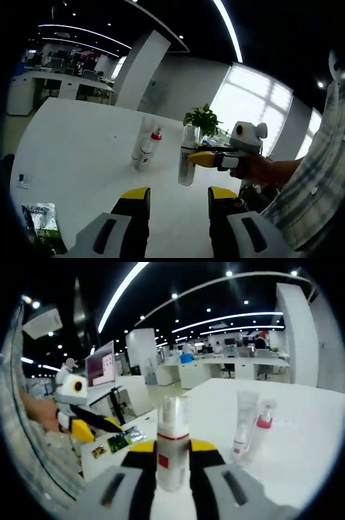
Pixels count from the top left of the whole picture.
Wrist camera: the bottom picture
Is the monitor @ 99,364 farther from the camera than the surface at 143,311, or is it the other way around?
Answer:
The surface at 143,311.
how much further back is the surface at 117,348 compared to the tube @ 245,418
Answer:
473 cm.
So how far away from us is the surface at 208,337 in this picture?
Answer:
540 cm.
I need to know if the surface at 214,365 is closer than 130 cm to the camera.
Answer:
No.
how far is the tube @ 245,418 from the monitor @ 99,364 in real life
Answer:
72 cm.
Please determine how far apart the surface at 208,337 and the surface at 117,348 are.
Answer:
476 cm.
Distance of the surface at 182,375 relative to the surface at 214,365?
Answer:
93 cm.
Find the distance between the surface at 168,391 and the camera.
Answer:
328 cm.
